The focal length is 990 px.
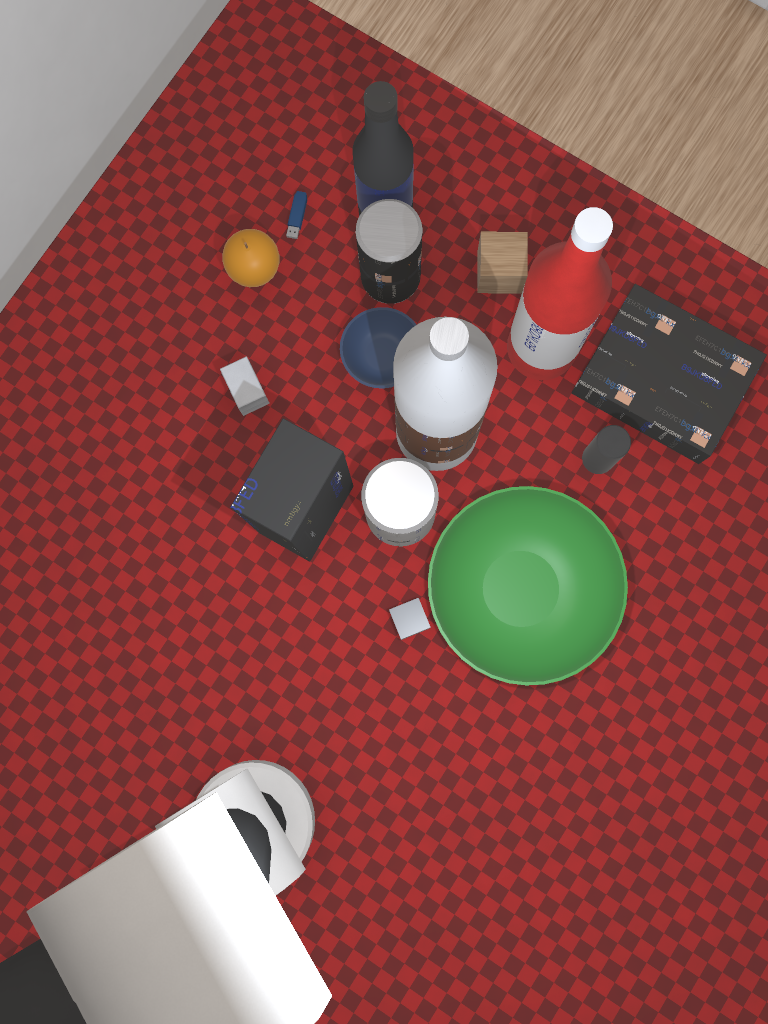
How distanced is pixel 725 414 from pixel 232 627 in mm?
557

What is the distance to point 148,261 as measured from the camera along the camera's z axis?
110.1 cm

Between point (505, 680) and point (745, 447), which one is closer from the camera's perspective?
point (505, 680)

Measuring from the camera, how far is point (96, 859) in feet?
3.29

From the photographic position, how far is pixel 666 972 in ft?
3.20

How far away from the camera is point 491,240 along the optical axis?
1.04 metres

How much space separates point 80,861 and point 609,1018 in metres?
0.55

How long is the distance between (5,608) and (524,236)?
676mm

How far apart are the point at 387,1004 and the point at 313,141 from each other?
0.92 m

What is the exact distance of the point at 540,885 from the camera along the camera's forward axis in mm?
991

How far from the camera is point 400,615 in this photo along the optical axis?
1003 millimetres

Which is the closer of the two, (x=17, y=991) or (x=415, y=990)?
(x=17, y=991)

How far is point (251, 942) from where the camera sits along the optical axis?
405mm

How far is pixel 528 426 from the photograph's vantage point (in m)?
1.06

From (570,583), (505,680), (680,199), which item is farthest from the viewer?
(680,199)

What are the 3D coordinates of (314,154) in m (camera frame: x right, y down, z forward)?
(-0.079, -0.404, 1.116)

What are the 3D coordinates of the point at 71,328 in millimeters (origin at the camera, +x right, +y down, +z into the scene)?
(-345, -203, 1091)
